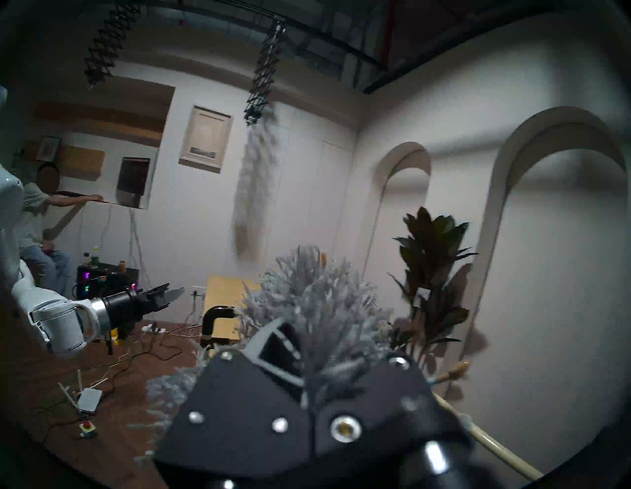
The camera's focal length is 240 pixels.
Q1. how far is the surface at (x=287, y=174) from the surface at (x=370, y=205) in real life
No need to be exact.
A1. It comes to 1.0 m.

Q2. how far is the surface at (x=252, y=155) from the surface at (x=358, y=187) in real life
No need to be exact.
A2. It comes to 1.2 m.

Q3. how far is the surface at (x=168, y=182) from the surface at (x=151, y=221) in real life
No need to be exact.
A3. It comes to 0.4 m.

Q4. Please verify whether the lens is less than 6 m from the surface at (x=370, y=205). (Y/N)
A4. Y

Q5. How far does the camera sit from the surface at (x=156, y=242)? No need to be exact.
A5. That's 2.2 m.

Q6. How far is the surface at (x=151, y=221) from me, looking through this camera? No need to be exact.
A6. Somewhere near 2.1 m.

